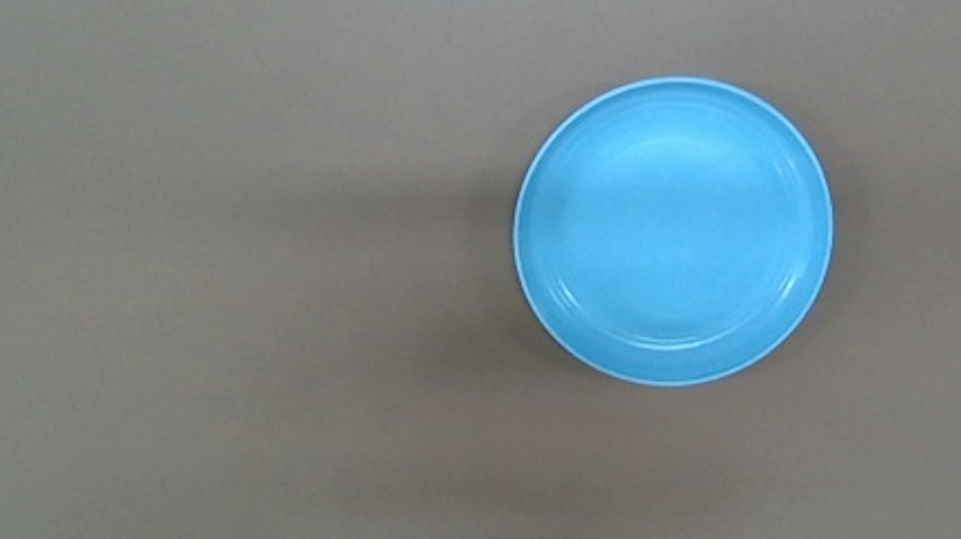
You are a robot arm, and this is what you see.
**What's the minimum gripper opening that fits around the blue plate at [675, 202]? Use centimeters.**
19.7

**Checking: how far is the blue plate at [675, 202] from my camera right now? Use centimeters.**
54.7

